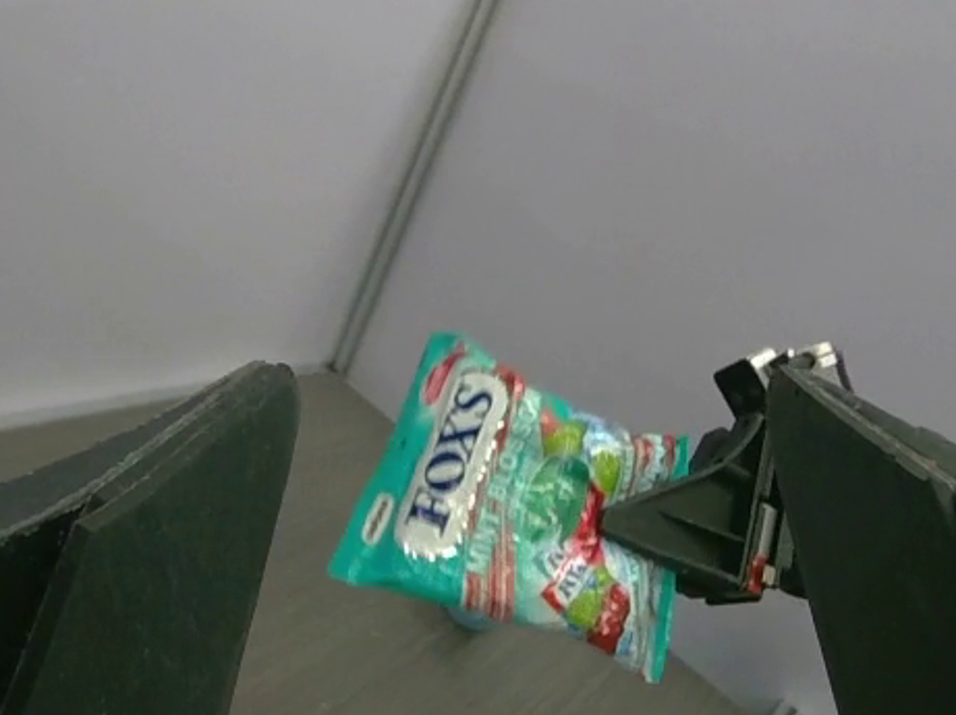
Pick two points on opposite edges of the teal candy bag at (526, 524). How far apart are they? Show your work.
Real size ≈ 11.0 cm
Edge pixels: (495, 619), (566, 404)
Size in the image = √((566 - 495)² + (619 - 404)²) = 226 px
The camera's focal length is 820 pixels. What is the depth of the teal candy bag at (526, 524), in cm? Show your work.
Distance from the camera = focal length · real size / size in the image = 820 · 11.0 / 226 = 39.9 cm
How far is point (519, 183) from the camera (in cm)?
102.1
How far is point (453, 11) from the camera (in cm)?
101.5
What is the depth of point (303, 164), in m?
0.946
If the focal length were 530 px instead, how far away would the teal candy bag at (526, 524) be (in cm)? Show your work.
Distance from the camera = focal length · real size / size in the image = 530 · 11.0 / 226 = 25.8 cm
